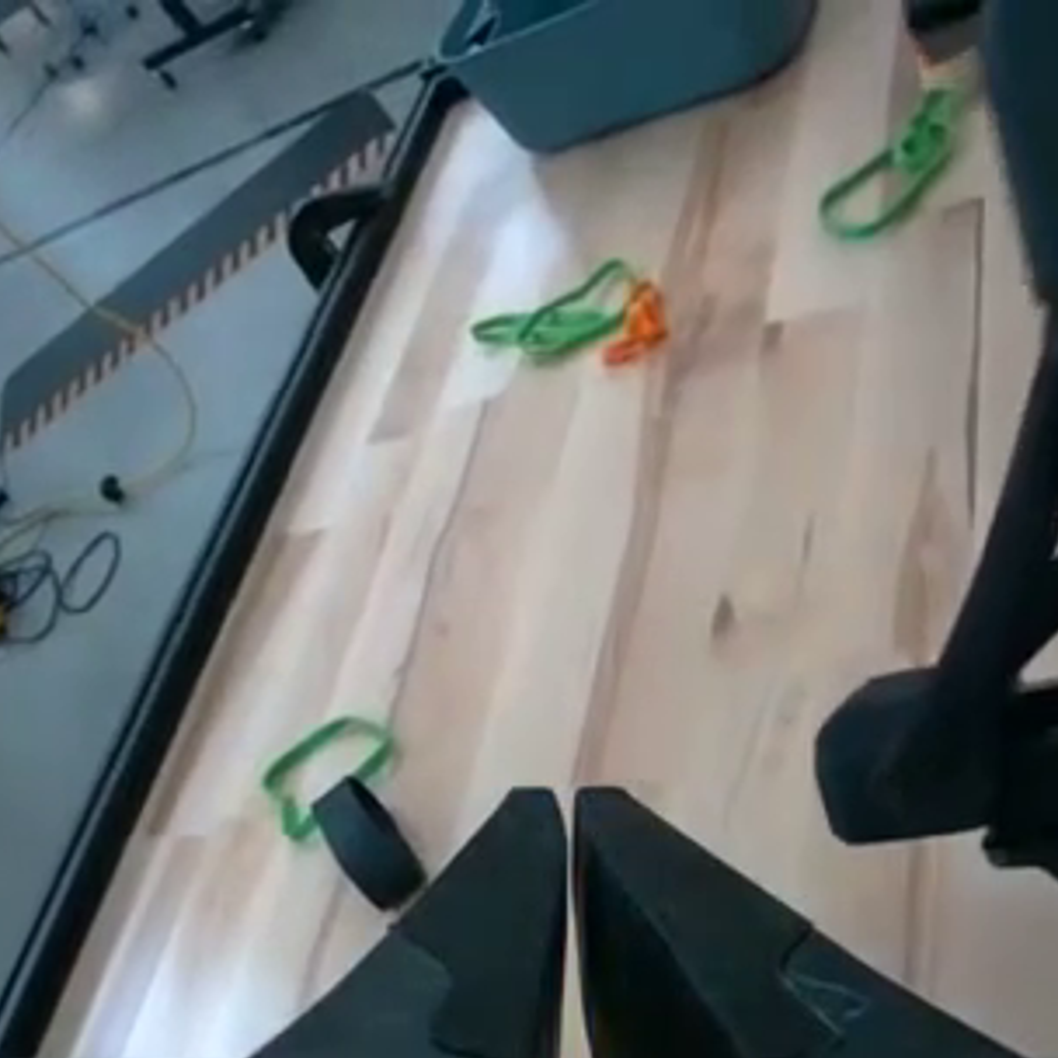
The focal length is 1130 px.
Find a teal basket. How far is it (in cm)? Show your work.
Pixel: (575, 67)
Edges: (457, 76), (760, 76)
Size in pixels = 760 - 457 = 303 px
Actual size ~ 16.6 cm
Distance = focal length * actual size / size in pixels = 1130 * 16.6 / 303 = 61.9 cm
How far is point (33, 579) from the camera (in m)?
2.734
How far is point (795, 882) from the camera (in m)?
0.334
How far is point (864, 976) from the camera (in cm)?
6.8
